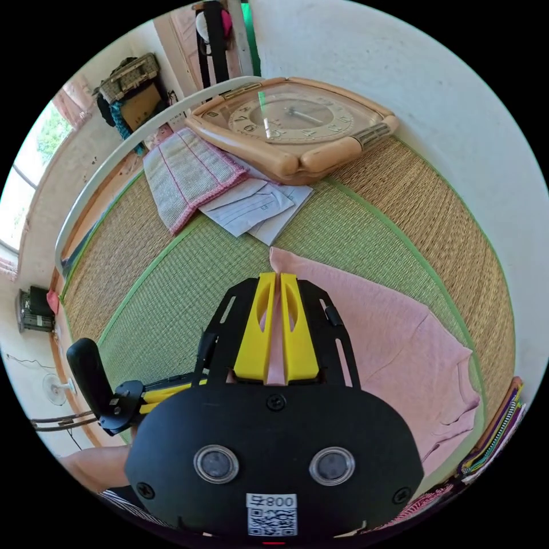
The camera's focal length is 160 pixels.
(1) Depth-wise, point <207, 275> or point <287, 152>: which comes first?
[1] point <207, 275>
[2] point <287, 152>
Solution: [2]
(2) Distance of point <134, 255> from the lens?
[1] 1.33 m
[2] 0.19 m
[3] 0.36 m
[4] 0.69 m
Solution: [2]
(3) Between point <282, 178> and point <287, 152>, how far is it? Measure in m. A rough figure will do.
Solution: 0.03 m
(4) camera to point <318, 251> distance pls
[1] 0.09 m
[2] 0.66 m
[3] 0.33 m
[4] 0.17 m
Solution: [4]
(5) What depth would a depth sensor at the camera report for point <289, 270>?
[1] 0.17 m
[2] 0.08 m
[3] 0.33 m
[4] 0.04 m
Solution: [1]
(6) distance camera point <282, 178>
[1] 0.04 m
[2] 0.28 m
[3] 0.15 m
[4] 0.08 m
Solution: [3]
(7) What's the camera depth reading for point <306, 249>?
[1] 0.35 m
[2] 0.08 m
[3] 0.17 m
[4] 0.04 m
Solution: [3]
